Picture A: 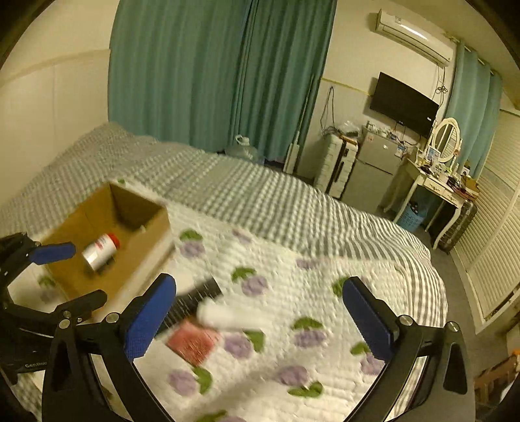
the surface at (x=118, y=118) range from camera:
0.909 m
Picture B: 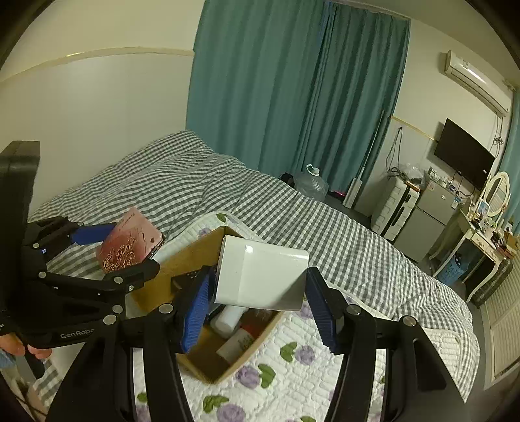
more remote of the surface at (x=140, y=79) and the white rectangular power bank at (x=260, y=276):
The surface at (x=140, y=79)
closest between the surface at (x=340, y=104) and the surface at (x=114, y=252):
The surface at (x=114, y=252)
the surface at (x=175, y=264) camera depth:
0.321 m
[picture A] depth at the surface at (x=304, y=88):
1.845 m
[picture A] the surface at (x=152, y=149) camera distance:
0.660 m
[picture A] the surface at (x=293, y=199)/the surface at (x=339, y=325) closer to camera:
The surface at (x=339, y=325)
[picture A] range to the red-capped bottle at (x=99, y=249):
0.257 m
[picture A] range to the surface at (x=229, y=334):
0.292 m
